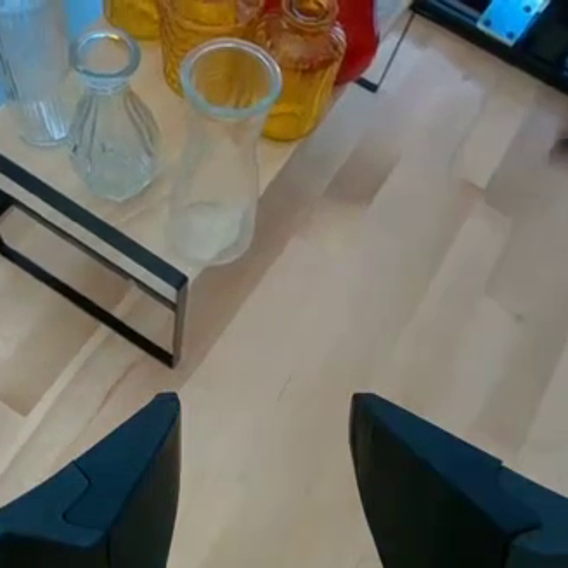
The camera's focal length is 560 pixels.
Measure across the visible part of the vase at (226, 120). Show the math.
True span ~ 14.1 cm
Endpoints: (214, 263), (234, 39)
Span in the image = sqrt((234 - 214)**2 + (263 - 39)**2) = 225 px
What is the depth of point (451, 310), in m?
0.544
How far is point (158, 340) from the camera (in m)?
0.506
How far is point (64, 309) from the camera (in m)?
0.508
